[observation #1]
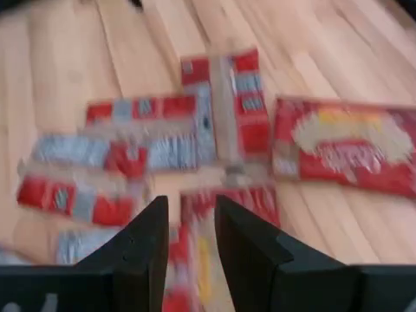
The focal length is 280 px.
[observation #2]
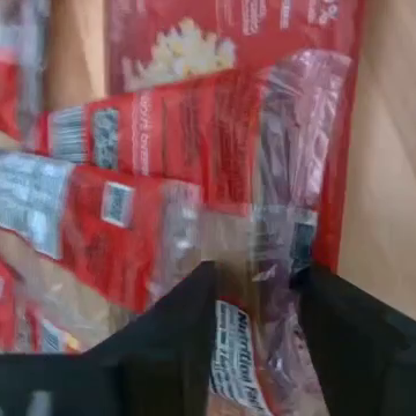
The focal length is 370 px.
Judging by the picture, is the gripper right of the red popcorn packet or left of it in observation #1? left
